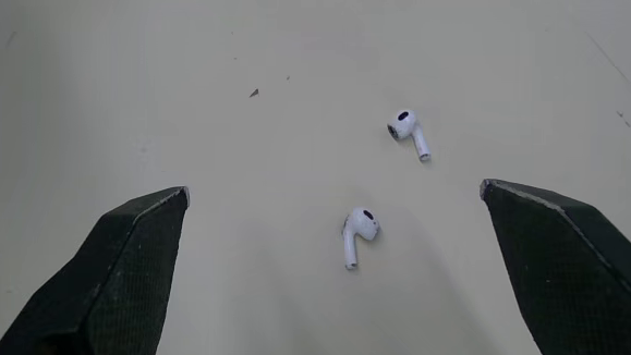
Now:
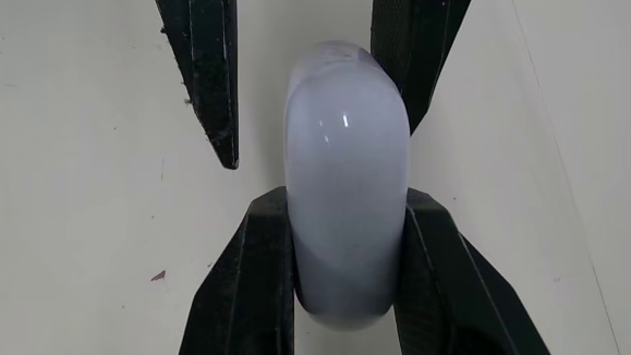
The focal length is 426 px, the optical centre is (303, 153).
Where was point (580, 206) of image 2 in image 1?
out of view
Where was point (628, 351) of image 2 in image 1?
[620, 52]
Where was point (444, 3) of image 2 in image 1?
moved
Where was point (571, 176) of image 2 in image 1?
out of view
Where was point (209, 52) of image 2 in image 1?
moved
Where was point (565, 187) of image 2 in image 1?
out of view
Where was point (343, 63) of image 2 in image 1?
moved
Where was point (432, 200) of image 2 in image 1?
on the gripper
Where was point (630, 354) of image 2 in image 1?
[622, 54]
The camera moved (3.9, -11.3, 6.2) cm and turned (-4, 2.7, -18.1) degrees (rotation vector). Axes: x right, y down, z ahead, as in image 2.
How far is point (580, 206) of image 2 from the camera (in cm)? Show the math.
In image 1: out of view, so can't triangulate
Depth by eye ≈ 21.7 cm
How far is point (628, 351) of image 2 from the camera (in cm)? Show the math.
In image 1: (620, 52)
Lens distortion: small
Without the rotation = (620, 52) rotated by (4, -2.7, 18.1) degrees = (613, 123)
Disparity in y = 123 - 351 = -228 px
Pixels from centre = 123 - 153 = -30 px
Depth = (focal length * move down - pixels from centre * move ahead) / disparity = (426 * (-11.3) - (-30) * 6.2) / (-228) = (-4813.8 - (-186)) / (-228) = -4627.8 / (-228) = 20.3 cm
